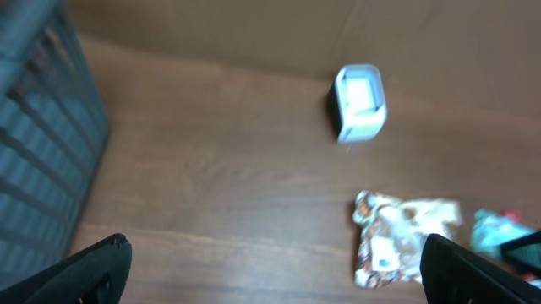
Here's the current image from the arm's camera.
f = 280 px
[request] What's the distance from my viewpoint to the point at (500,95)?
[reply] The point at (500,95) appears at a camera distance of 634 mm.
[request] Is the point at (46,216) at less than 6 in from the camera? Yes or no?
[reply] No
